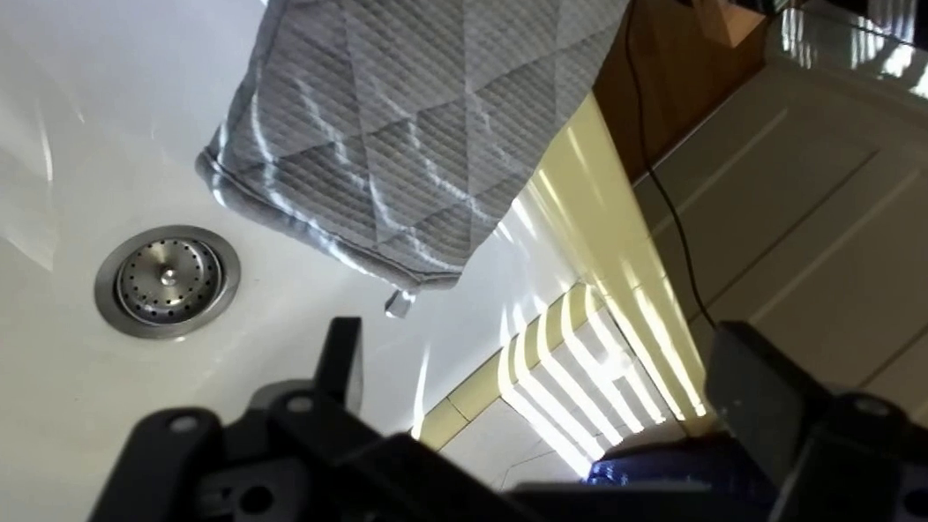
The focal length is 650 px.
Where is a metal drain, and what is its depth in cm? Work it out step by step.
Location: (168, 278)
Edge pixels: (95, 281), (238, 281)
Apparent size = 238 - 95 = 143 px
Real size: about 10.8 cm
Depth = focal length * real size / apparent size = 650 * 10.8 / 143 = 49.1 cm
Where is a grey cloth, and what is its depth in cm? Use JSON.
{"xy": [430, 50], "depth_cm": 23.8}
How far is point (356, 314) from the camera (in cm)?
56.9
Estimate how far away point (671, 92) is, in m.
1.651
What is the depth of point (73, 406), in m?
0.531
